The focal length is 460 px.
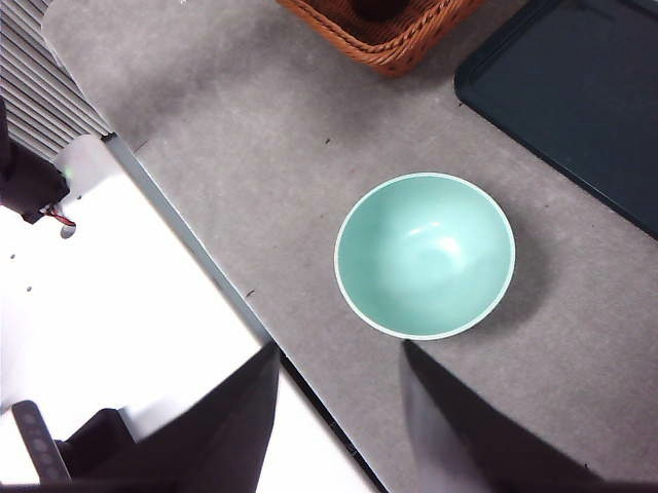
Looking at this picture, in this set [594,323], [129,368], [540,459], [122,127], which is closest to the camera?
[540,459]

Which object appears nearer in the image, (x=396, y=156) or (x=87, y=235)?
(x=396, y=156)

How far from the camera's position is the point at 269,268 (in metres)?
0.41

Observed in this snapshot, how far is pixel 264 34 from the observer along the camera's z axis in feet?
1.67

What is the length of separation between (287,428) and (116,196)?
301mm

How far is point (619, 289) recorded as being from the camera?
32.2 centimetres

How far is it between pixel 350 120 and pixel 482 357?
0.24 meters

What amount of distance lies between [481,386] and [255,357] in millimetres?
257

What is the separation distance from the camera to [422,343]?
0.35 meters

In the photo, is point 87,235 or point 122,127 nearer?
point 87,235

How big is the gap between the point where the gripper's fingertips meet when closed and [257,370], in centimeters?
2.7

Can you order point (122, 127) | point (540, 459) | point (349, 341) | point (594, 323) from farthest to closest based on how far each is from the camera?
1. point (122, 127)
2. point (349, 341)
3. point (594, 323)
4. point (540, 459)

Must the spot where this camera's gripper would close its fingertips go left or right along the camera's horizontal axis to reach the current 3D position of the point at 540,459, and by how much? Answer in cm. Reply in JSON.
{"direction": "right", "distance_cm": 3.0}

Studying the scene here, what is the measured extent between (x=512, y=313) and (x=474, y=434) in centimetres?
28.1

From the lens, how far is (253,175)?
0.45m

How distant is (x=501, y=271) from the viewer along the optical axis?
301 mm

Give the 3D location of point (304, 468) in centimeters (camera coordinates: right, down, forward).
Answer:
(-2.3, 16.3, 33.8)

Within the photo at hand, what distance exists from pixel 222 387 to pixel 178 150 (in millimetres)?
432

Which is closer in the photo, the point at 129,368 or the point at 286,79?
the point at 129,368

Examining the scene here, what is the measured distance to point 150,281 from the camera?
435mm

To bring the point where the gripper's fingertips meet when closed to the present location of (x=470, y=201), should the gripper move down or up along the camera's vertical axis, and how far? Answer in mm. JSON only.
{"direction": "up", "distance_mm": 61}

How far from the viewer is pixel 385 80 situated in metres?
0.44

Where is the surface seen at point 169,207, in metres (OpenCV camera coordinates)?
(-0.168, -0.037, 0.465)

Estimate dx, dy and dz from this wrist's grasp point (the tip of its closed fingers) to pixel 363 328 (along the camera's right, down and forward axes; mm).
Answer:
(20, 36, 242)

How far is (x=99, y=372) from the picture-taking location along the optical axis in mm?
414

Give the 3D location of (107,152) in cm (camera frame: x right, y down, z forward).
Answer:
(-25.3, -10.2, 51.2)

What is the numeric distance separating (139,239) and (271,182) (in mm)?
145
